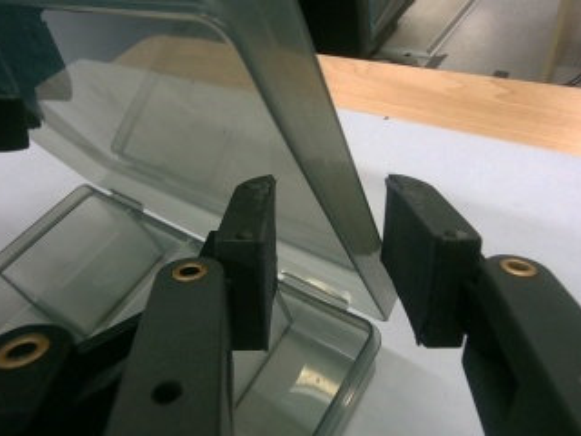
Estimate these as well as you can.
Determine whether the spot at (187, 355) or the spot at (367, 396) is closer to the camera. Use a full sentence.
Of the spot at (187, 355) and the spot at (367, 396), the one in front from the camera's view is the spot at (187, 355).
Can you tell how far the spot at (447, 313) is from the camera? Use a full sentence.
The estimated depth of the spot at (447, 313) from the camera is 3.2 inches.
What is the depth value of the spot at (4, 93)? Use a full sentence.
In this image, the depth of the spot at (4, 93) is roughly 8.0 inches.
Taking depth into account, what's the distance between the spot at (561, 238) and the spot at (4, 93)? Use a full sentence.
In the real scene, the spot at (561, 238) and the spot at (4, 93) are separated by 11.4 inches, point to point.
What depth does the camera see the spot at (561, 238) at? Use a full sentence.
In camera coordinates, the spot at (561, 238) has a depth of 7.6 inches.
What is the depth value of the spot at (37, 89)? Use a full sentence.
The spot at (37, 89) has a depth from the camera of 7.3 inches.
How far is the spot at (37, 89) from the spot at (447, 313)? Use a full sentence.
As the crow flies, the spot at (37, 89) to the spot at (447, 313) is 7.8 inches.
How much distance separates the camera from the spot at (31, 322)? Use a full sentence.
The distance from the camera to the spot at (31, 322) is 7.5 inches.
